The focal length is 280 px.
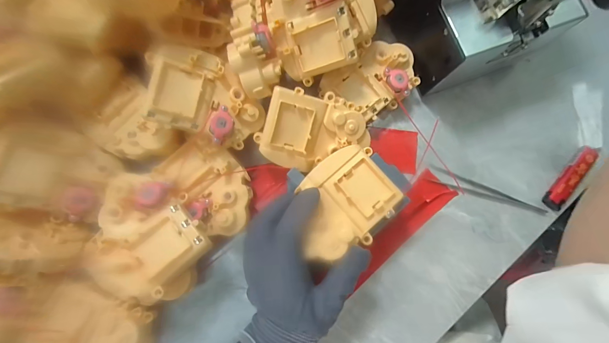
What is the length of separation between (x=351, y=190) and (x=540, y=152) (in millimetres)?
239

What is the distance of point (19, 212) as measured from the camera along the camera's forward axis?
0.220 meters

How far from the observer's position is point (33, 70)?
21.8 centimetres

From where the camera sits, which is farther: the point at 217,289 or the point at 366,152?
the point at 217,289

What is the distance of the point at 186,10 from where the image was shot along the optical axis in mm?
235

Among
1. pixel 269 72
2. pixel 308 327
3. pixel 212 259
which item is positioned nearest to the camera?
pixel 308 327

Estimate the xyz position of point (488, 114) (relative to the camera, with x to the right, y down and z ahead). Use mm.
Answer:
(209, -65, 316)

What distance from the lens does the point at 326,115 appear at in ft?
0.819

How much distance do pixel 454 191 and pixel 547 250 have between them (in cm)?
10.2

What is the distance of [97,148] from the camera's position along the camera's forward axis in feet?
0.844

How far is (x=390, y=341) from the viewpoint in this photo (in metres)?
0.274

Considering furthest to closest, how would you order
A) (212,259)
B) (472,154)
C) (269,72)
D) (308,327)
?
1. (472,154)
2. (212,259)
3. (269,72)
4. (308,327)

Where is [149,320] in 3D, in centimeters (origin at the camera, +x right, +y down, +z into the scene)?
(-13.5, 13.0, 24.3)

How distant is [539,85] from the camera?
0.322m

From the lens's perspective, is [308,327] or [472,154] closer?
[308,327]

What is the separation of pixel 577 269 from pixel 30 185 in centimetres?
43.3

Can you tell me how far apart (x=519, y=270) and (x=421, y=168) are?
14.1 cm

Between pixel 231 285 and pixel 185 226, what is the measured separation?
94mm

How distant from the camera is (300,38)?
0.239m

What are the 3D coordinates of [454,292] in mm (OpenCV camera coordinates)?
(153, 123, 283)

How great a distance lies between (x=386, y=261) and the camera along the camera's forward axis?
28.4 cm

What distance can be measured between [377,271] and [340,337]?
0.072 meters

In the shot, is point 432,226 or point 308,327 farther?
point 432,226
